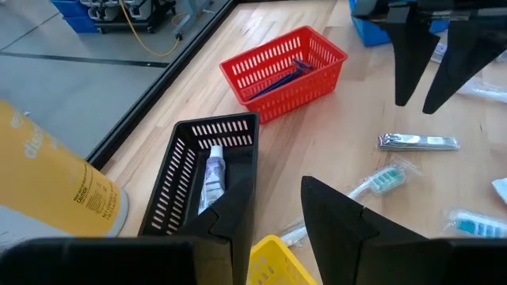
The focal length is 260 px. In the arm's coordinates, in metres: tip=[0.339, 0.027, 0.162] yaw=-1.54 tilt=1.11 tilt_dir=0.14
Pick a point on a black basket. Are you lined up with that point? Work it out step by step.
Black basket: at (230, 131)
Spot straight below the gripper: (301, 270)
Gap right in the picture ≈ -0.071 m
Gap up in the picture ≈ 0.175 m
Picture right, in the arm's axes = (cos(yaw), sin(yaw)) = (cos(-1.54), sin(-1.54)) = (0.031, -1.000)
Picture up, in the arm's axes = (-sin(yaw), cos(yaw)) = (1.000, 0.031)
Move = gap right * picture right + gap up * picture up = -0.071 * (0.031, -1.000) + 0.175 * (1.000, 0.031) = (0.173, 0.076) m
New position = tip + move = (0.339, 0.027) + (0.173, 0.076) = (0.512, 0.103) m
Distance to move = sqrt(0.173^2 + 0.076^2) = 0.189 m
Lined up (within 0.02 m)? 0.189 >= 0.02, so no
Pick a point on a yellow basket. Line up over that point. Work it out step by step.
Yellow basket: at (275, 267)
Spot straight below the gripper: (301, 270)
Gap right in the picture ≈ -0.023 m
Gap up in the picture ≈ 0.012 m
Picture right, in the arm's axes = (cos(yaw), sin(yaw)) = (cos(-1.54), sin(-1.54)) = (0.031, -1.000)
Picture up, in the arm's axes = (-sin(yaw), cos(yaw)) = (1.000, 0.031)
Move = gap right * picture right + gap up * picture up = -0.023 * (0.031, -1.000) + 0.012 * (1.000, 0.031) = (0.011, 0.023) m
New position = tip + move = (0.339, 0.027) + (0.011, 0.023) = (0.350, 0.050) m
Distance to move = sqrt(0.011^2 + 0.023^2) = 0.025 m
Lined up before moving (within 0.02 m)? 0.025 >= 0.02, so no
